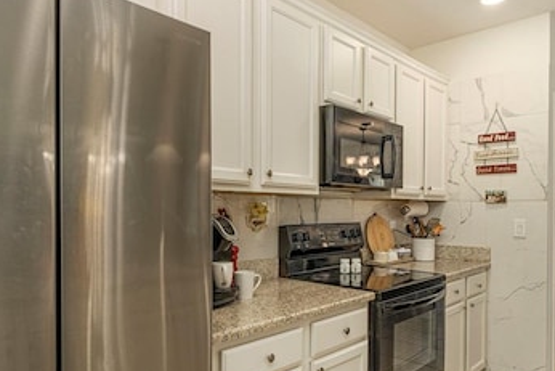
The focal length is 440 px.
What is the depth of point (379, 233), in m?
3.18
